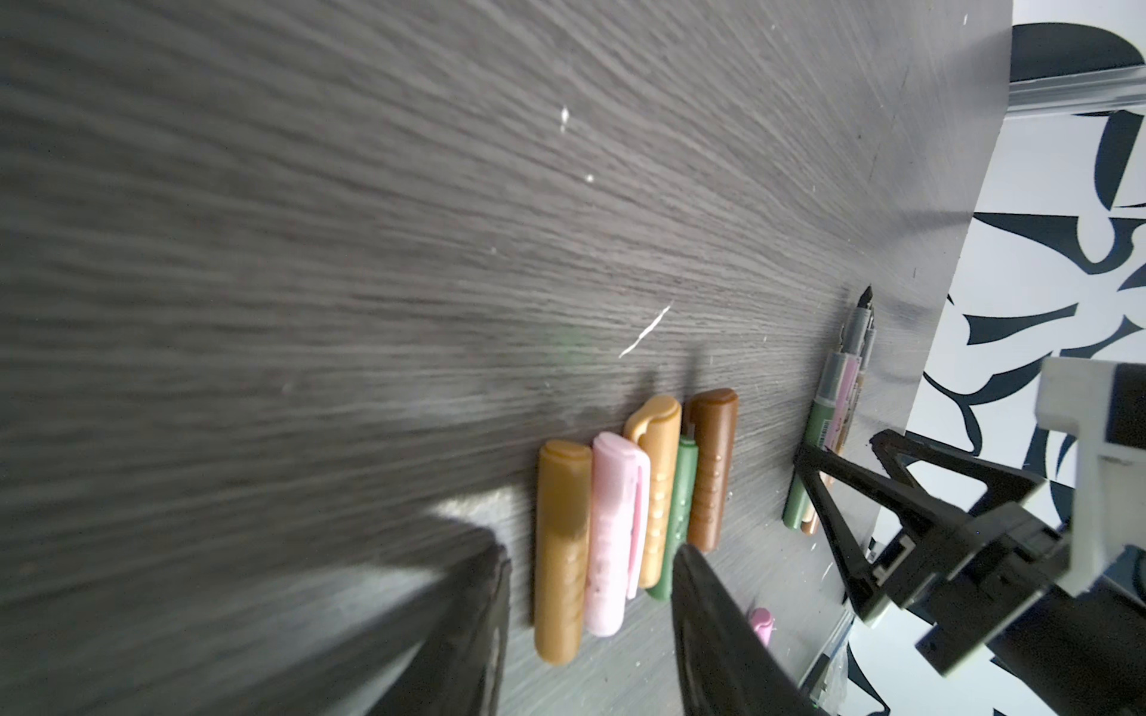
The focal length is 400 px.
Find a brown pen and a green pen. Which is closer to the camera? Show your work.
Brown pen: at (563, 458), depth ~ 9.1 cm
Green pen: at (686, 453), depth ~ 12.6 cm
Depths: 9.1 < 12.6
Closer to the camera: brown pen
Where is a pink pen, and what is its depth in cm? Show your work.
Pixel: (618, 513)
Endpoints: (612, 634), (622, 437)
Size in the image = sqrt((622 - 612)**2 + (634 - 437)**2) = 197 px
Actual size ~ 5.8 cm
Depth = focal length * actual size / size in the image = 400 * 5.8 / 197 = 11.8 cm
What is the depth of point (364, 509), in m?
0.072
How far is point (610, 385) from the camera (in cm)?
11.1
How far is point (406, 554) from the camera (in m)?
0.080
